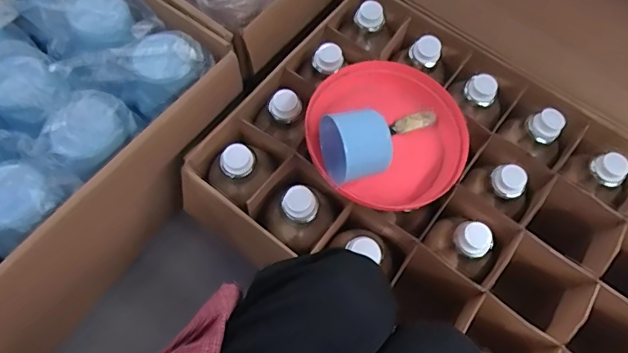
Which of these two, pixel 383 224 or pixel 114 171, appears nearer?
pixel 114 171

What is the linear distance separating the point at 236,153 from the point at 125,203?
0.18m

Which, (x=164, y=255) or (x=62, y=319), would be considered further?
(x=164, y=255)

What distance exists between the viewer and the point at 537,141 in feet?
2.36

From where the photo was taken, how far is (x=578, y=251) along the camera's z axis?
745mm

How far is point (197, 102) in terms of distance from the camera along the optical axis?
2.243ft

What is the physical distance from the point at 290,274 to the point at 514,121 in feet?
1.76

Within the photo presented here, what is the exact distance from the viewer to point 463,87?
30.62 inches

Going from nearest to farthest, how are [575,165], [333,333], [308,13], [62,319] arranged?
[333,333], [62,319], [575,165], [308,13]

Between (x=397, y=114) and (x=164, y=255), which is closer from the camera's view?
(x=397, y=114)

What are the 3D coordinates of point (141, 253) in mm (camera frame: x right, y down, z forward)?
(-287, 129, 774)

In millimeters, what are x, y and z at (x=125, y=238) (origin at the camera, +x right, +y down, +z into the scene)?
(-289, 96, 712)

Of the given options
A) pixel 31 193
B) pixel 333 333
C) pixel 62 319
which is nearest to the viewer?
pixel 333 333

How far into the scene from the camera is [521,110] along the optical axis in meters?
0.76

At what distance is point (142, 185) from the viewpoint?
682 millimetres

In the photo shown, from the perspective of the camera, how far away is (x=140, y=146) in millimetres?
638

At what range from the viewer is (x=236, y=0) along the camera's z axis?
0.73 m

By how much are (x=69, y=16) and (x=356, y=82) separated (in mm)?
431

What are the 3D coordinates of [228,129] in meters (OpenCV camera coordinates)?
(-0.131, -0.073, 0.711)

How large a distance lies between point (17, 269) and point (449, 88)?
27.05 inches

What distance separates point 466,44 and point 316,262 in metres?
0.55

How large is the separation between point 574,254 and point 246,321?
599 millimetres

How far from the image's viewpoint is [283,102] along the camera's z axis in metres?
0.70
